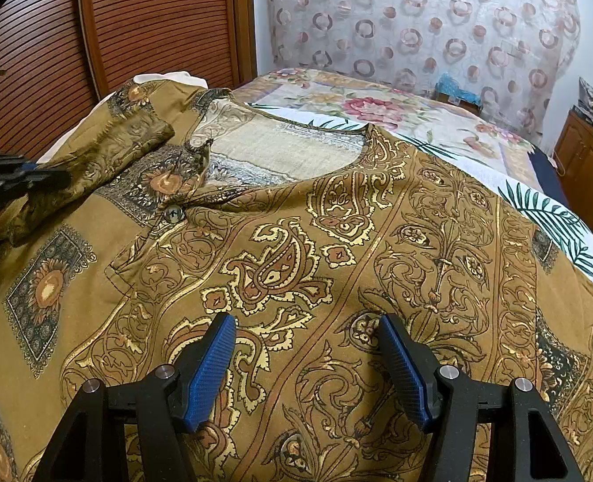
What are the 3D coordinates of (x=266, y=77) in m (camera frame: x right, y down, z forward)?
(-0.145, -0.751, 1.112)

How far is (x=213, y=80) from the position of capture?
3.245 ft

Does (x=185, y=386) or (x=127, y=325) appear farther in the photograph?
(x=127, y=325)

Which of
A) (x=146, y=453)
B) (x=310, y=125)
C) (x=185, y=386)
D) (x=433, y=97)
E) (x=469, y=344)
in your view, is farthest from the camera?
(x=433, y=97)

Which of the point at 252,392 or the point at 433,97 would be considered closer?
the point at 252,392

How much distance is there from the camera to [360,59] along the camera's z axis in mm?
1568

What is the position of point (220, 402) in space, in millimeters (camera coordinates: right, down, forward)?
(-30, 63, 93)

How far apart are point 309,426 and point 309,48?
7.049 feet

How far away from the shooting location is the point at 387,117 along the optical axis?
2.825ft

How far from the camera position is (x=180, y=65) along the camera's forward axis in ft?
2.63

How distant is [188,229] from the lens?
159 millimetres

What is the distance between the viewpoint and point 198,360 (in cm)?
8.2

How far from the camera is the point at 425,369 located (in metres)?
0.08

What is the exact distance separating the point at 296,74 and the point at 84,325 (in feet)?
4.40

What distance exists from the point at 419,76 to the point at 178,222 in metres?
1.91

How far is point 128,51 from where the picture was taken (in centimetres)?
58.1

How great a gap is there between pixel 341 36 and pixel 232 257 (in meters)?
1.98
